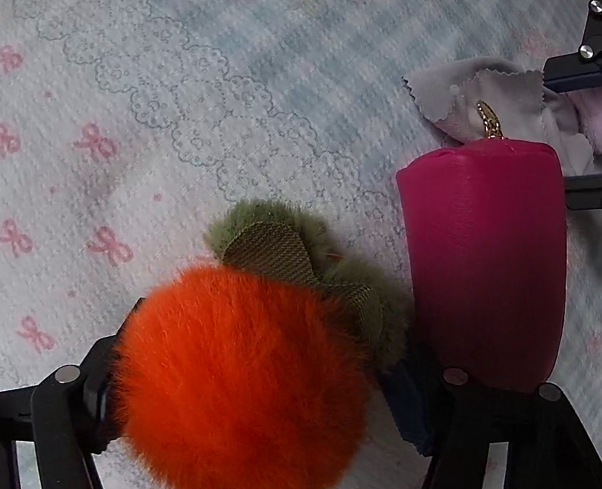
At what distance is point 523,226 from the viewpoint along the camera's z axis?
90 millimetres

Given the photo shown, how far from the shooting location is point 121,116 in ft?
0.377

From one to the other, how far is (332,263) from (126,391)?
3.34 inches

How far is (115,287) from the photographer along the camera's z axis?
114 millimetres

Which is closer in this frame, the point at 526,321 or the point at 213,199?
the point at 526,321

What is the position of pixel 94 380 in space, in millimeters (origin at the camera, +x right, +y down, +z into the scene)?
(-45, 31, 64)

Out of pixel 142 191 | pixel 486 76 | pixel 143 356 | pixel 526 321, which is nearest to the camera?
pixel 143 356

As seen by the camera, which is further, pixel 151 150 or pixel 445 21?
pixel 445 21

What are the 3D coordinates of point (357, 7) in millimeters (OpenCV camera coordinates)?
(30, -111, 138)

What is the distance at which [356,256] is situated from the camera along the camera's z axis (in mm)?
134

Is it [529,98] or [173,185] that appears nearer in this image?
[173,185]

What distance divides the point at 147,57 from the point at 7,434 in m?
0.139

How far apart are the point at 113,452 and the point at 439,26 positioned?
251 millimetres

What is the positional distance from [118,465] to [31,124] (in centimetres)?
14.7

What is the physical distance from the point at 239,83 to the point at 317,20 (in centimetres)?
4.9

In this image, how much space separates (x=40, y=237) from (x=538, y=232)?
17.3cm

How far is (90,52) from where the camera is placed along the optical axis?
0.365 ft

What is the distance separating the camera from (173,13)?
11.9 centimetres

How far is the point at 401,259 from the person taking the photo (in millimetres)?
137

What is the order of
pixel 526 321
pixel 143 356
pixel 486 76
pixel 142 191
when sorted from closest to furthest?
pixel 143 356 < pixel 526 321 < pixel 142 191 < pixel 486 76

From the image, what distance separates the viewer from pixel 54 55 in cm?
10.7

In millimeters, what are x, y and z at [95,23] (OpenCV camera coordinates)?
(-88, -96, 111)

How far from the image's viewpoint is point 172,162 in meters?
0.119
